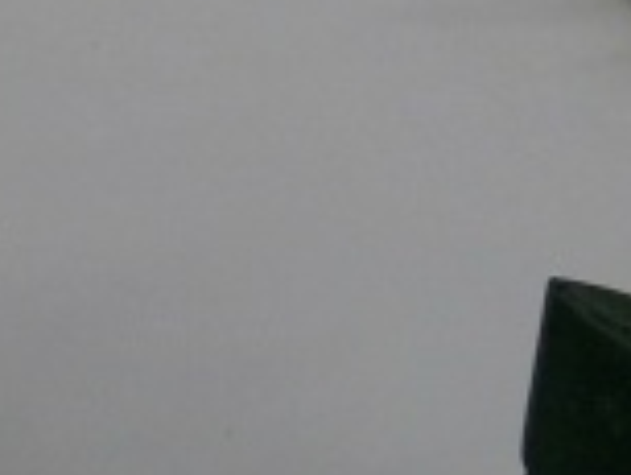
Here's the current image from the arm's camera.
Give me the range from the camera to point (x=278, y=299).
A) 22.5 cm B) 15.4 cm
A
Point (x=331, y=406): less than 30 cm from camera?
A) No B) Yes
B
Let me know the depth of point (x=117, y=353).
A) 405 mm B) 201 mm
B
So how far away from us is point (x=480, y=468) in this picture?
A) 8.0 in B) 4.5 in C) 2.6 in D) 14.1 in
A
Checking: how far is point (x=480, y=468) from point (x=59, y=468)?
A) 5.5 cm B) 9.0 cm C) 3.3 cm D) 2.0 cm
B
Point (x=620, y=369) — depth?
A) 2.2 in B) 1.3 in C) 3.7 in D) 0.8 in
C
